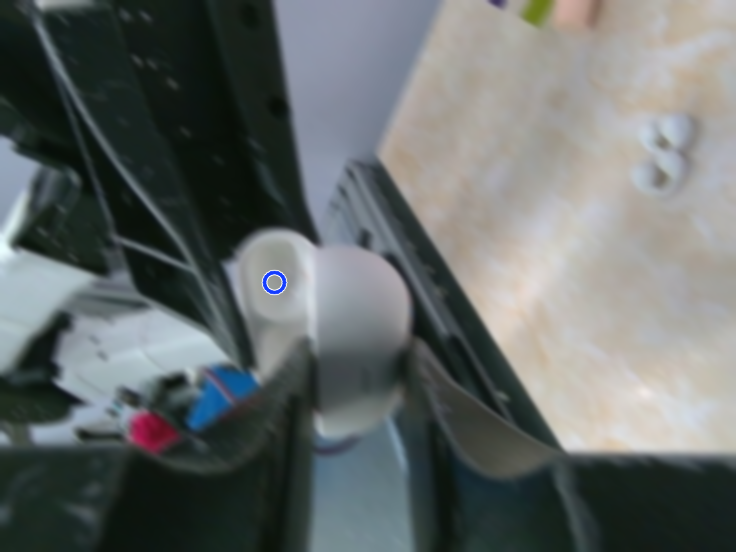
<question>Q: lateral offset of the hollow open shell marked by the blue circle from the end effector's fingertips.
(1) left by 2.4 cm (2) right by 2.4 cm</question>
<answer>1</answer>
